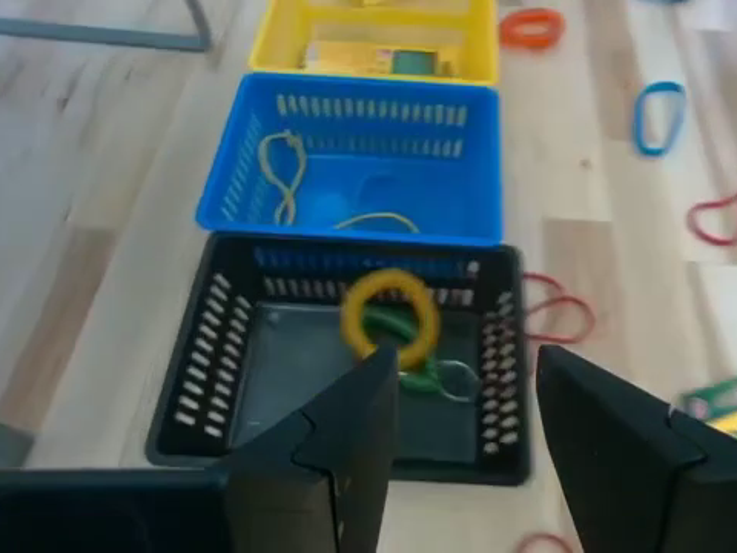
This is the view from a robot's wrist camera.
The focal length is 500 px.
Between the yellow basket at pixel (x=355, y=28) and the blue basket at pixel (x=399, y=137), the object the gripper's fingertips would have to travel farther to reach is the yellow basket.
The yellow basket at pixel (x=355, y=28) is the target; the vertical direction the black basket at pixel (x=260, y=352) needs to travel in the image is up.
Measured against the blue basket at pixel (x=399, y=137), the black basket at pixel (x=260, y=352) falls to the left in the image.
